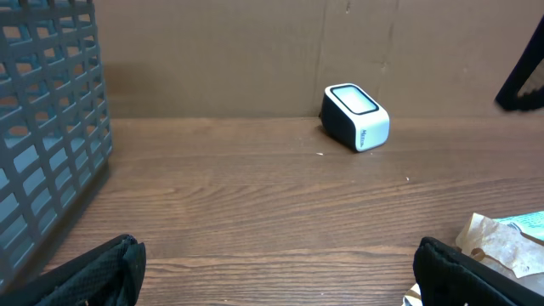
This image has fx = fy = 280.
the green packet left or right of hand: right
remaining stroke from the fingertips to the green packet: 6.9 inches
